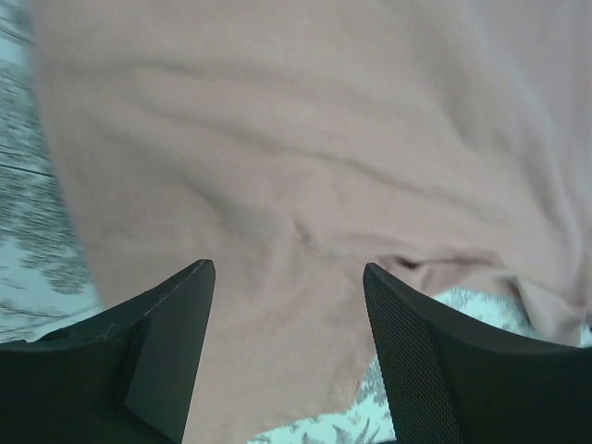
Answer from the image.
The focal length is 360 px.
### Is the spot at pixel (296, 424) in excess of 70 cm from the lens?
Nope.

